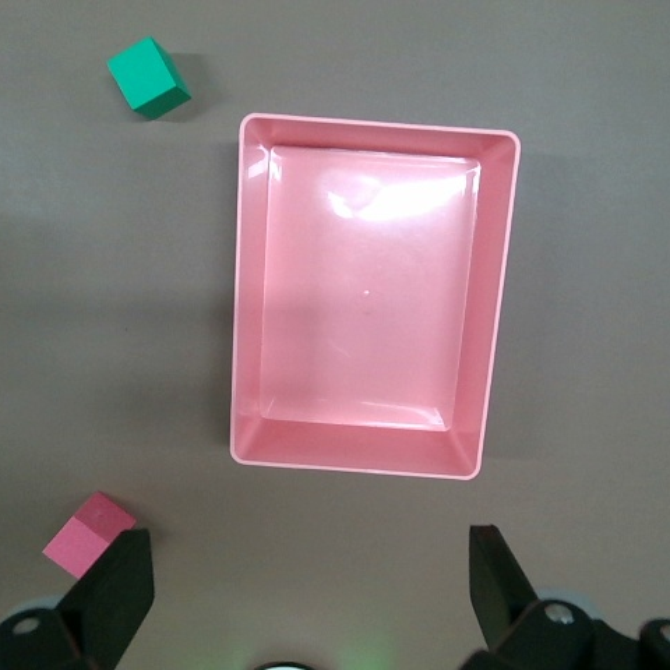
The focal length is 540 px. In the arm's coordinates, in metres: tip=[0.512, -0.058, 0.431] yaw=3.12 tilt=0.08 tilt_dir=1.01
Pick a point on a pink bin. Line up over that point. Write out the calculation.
Pink bin: at (247, 293)
Where the gripper would land: (349, 317)
Gap right in the image ≈ -0.100 m
Gap up in the image ≈ 0.033 m
Image right, in the arm's axes = (cos(yaw), sin(yaw)) = (cos(3.12), sin(3.12)) = (-1.000, 0.022)
Image up, in the arm's axes = (-sin(yaw), cos(yaw)) = (-0.022, -1.000)
Move = gap right × image right + gap up × image up = -0.100 × (-1.000, 0.022) + 0.033 × (-0.022, -1.000) = (0.099, -0.035) m
New position = tip + move = (0.512, -0.058) + (0.099, -0.035) = (0.611, -0.093) m
Length of the move = √(0.099² + (-0.035)²) = 0.105 m
Lined up already (within 0.02 m)? 0.105 ≥ 0.02, so no
